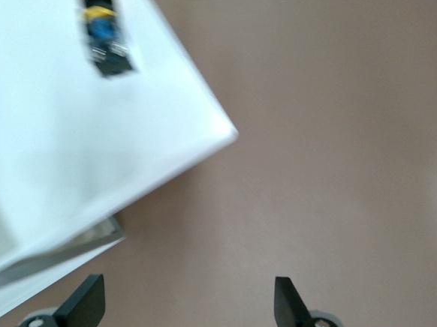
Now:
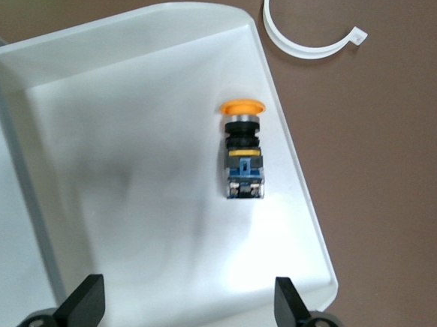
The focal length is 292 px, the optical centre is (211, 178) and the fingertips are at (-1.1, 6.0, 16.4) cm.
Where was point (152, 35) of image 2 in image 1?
out of view
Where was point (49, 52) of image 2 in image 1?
out of view
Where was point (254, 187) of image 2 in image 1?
[121, 54]
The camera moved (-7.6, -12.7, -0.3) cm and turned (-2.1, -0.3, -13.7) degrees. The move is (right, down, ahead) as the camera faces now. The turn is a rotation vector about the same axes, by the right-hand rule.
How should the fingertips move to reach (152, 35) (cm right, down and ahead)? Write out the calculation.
Match in image 1: out of view, so can't triangulate
Depth ~ 24.2 cm
Right of the camera = (x - centre x) * depth / focal length = (152 - 211) * 24.2 / 292 = -4.9 cm
Down from the camera = (y - centre y) * depth / focal length = (35 - 178) * 24.2 / 292 = -11.9 cm
Offset = (right, down, depth) - fingertips = (-4.9, -11.9, 24.2) - (-1.1, 6.0, 16.4) = (-3.8, -17.9, 7.8) cm
Is that point where the fingertips would close? no
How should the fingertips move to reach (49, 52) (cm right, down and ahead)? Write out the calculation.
Match in image 1: out of view, so can't triangulate
Depth ~ 22.5 cm
Right of the camera ~ -12.7 cm
Down from the camera ~ -9.9 cm
Offset = (right, down, depth) - fingertips = (-12.7, -9.9, 22.5) - (-1.1, 6.0, 16.4) = (-11.6, -15.9, 6.1) cm
Is that point where the fingertips would close? no
